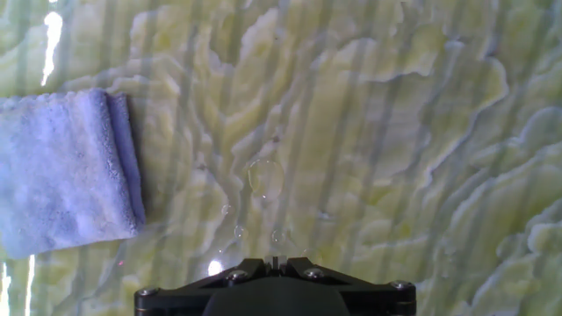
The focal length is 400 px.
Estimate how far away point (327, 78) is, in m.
0.385
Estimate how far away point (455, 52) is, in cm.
37.8
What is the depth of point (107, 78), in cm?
38.8
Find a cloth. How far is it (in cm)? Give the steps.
Location: (71, 201)
Endpoints: (59, 94), (74, 246)
Span in the image = sqrt((74 - 59)^2 + (246 - 94)^2) = 153 px
Physical span: about 15.2 cm
Distance = focal length * physical span / span in the image = 400 * 15.2 / 153 = 39.7 cm
